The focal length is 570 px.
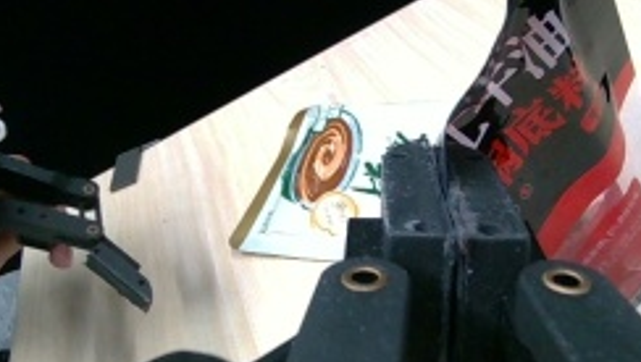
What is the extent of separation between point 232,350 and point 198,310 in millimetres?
40

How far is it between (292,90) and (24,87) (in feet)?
2.434

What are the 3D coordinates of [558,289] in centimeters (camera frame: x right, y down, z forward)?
(2.8, 1.3, 6.5)

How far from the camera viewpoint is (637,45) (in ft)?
1.109

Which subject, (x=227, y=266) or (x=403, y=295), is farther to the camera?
(x=227, y=266)

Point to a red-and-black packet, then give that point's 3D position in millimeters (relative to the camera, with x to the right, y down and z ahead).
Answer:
(555, 93), at (46, -17, 107)

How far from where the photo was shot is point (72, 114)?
106.3cm

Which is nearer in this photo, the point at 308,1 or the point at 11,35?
the point at 11,35

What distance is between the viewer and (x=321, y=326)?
6.2cm

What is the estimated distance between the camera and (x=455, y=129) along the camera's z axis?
4.08 inches

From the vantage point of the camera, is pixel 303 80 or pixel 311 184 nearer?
pixel 311 184

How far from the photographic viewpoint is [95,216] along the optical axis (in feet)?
1.023

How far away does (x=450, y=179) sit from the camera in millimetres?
89

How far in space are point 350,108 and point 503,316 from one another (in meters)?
0.306

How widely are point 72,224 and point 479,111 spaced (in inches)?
9.91

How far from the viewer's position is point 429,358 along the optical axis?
7.8cm

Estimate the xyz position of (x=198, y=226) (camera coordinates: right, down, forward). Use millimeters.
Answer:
(-78, 29, 383)

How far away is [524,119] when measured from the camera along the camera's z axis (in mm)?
107
